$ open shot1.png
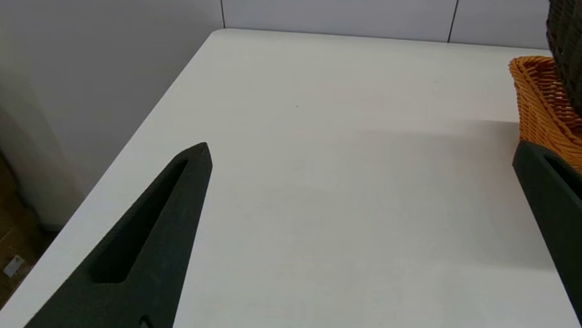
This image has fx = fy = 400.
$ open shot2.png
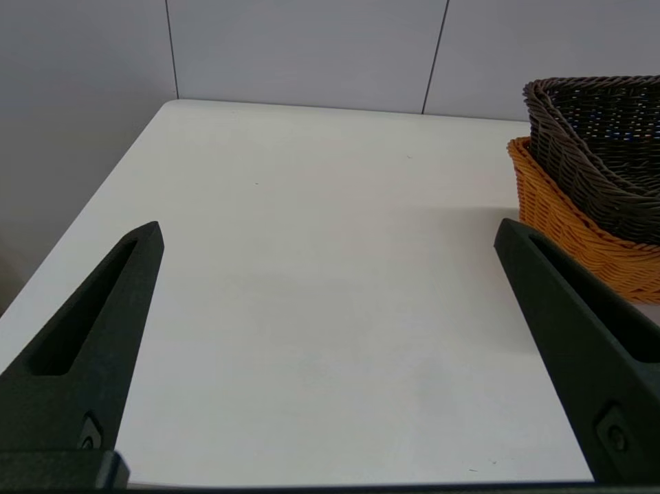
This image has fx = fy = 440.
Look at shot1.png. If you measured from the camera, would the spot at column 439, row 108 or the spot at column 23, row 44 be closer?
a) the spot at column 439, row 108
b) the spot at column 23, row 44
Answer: a) the spot at column 439, row 108
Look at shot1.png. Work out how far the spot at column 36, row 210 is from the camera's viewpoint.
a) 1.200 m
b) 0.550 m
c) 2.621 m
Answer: a) 1.200 m
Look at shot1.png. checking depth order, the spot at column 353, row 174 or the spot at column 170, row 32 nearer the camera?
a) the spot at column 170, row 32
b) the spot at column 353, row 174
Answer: b) the spot at column 353, row 174
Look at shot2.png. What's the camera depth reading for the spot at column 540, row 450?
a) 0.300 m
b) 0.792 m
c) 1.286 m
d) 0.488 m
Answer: a) 0.300 m
